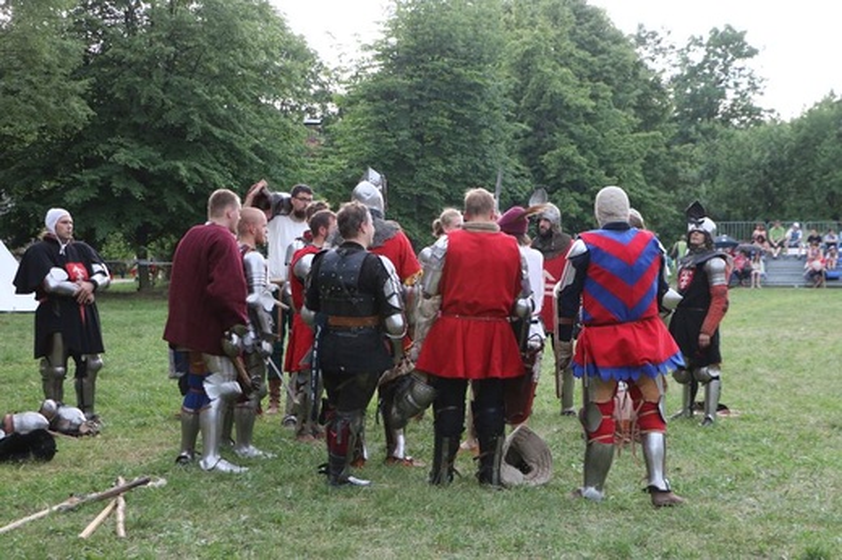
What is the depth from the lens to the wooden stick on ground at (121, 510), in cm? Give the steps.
Edge pixels: (120, 475), (120, 538)
Actual size across the view ≈ 33.6 cm
Size in the image = 538 − 475 = 63 px
Focal length ≈ 950 px
Distance = focal length × actual size / size in the image = 950 × 33.6 / 63 = 506.7 cm
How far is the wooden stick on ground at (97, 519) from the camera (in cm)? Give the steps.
Edge pixels: (116, 499), (80, 538)
Actual size across the view ≈ 27.9 cm
Size in the image = √((116 − 80)² + (538 − 499)²) = 53 px
Distance = focal length × actual size / size in the image = 950 × 27.9 / 53 = 500.1 cm
